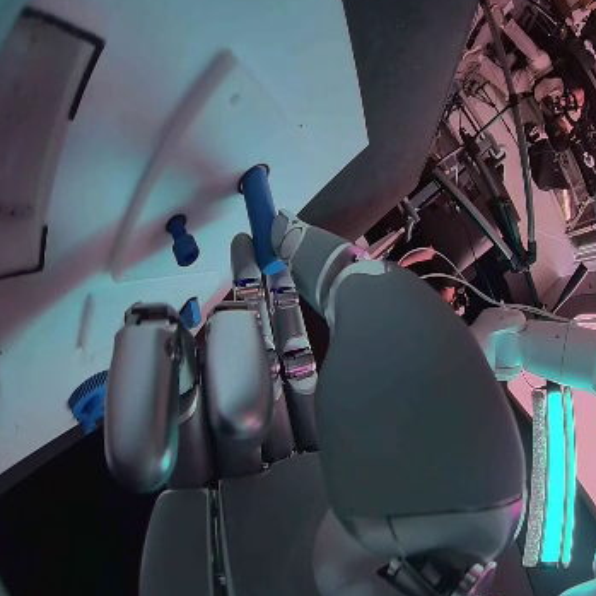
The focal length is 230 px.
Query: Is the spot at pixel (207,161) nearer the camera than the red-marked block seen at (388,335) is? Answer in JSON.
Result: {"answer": null}
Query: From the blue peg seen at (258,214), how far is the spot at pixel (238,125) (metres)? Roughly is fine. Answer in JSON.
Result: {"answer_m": 0.04}
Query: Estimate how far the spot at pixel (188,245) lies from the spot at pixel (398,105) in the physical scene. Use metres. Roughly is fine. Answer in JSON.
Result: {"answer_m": 0.20}
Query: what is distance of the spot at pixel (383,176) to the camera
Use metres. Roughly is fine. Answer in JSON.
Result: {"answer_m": 0.32}
